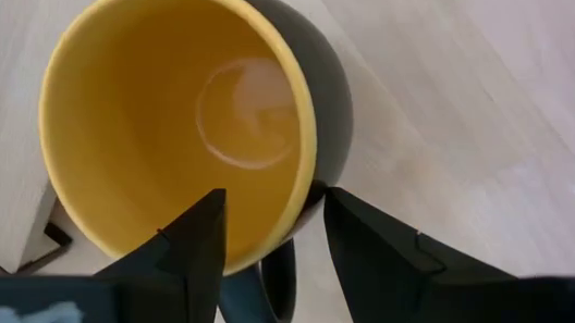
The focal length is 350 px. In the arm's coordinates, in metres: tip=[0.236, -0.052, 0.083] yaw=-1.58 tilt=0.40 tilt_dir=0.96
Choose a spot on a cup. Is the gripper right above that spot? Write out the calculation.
Cup: at (194, 103)
Spot straight below the gripper: (275, 202)
Offset right in the image ≈ -0.044 m
Offset up in the image ≈ 0.030 m
Image right, in the arm's axes = (cos(yaw), sin(yaw)) = (cos(-1.58), sin(-1.58)) = (-0.009, -1.000)
Image up, in the arm's axes = (-sin(yaw), cos(yaw)) = (1.000, -0.009)
Move = offset right × image right + offset up × image up = -0.044 × (-0.009, -1.000) + 0.030 × (1.000, -0.009) = (0.030, 0.044) m
Target = tip + move = (0.236, -0.052) + (0.030, 0.044) = (0.266, -0.008) m
Length of the move = √(0.030² + 0.044²) = 0.053 m
Lined up (within 0.02 m)? 0.053 ≥ 0.02, so no
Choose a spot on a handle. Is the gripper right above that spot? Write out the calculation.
Handle: at (257, 290)
Spot straight below the gripper: (275, 202)
Offset right in the image ≈ -0.007 m
Offset up in the image ≈ -0.032 m
Image right, in the arm's axes = (cos(yaw), sin(yaw)) = (cos(-1.58), sin(-1.58)) = (-0.009, -1.000)
Image up, in the arm's axes = (-sin(yaw), cos(yaw)) = (1.000, -0.009)
Move = offset right × image right + offset up × image up = -0.007 × (-0.009, -1.000) + (-0.032) × (1.000, -0.009) = (-0.032, 0.007) m
Target = tip + move = (0.236, -0.052) + (-0.032, 0.007) = (0.204, -0.045) m
Length of the move = √((-0.032)² + 0.007²) = 0.033 m
Lined up (within 0.02 m)? 0.033 ≥ 0.02, so no
